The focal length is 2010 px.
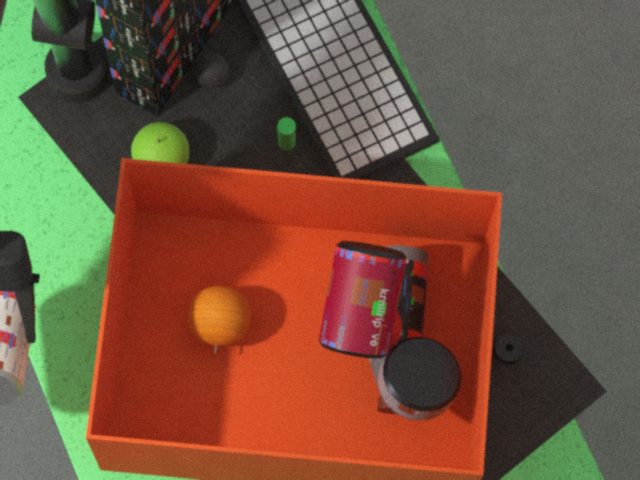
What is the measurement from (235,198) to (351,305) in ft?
0.722

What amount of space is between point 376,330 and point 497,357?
0.223m

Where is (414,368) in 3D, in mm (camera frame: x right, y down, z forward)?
(100, 135, 2114)

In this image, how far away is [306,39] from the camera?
2312 mm

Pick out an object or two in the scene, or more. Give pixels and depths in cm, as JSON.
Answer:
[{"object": "can", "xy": [362, 299], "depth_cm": 203.7}]

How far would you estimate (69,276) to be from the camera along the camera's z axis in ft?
7.348

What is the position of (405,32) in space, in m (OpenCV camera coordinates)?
(0.141, -0.341, 3.297)

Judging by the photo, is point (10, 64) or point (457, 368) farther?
point (10, 64)

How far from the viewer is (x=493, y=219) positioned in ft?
6.992

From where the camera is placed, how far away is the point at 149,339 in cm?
221.6

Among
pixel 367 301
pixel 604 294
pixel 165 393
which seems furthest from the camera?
pixel 604 294

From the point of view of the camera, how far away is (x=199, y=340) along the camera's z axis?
87.27 inches

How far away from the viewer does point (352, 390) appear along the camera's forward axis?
86.70 inches

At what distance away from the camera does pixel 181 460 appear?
6.817 feet

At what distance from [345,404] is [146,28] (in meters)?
0.467

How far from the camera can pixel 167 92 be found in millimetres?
2281

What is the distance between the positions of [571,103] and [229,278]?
117.6 centimetres

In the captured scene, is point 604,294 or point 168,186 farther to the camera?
point 604,294
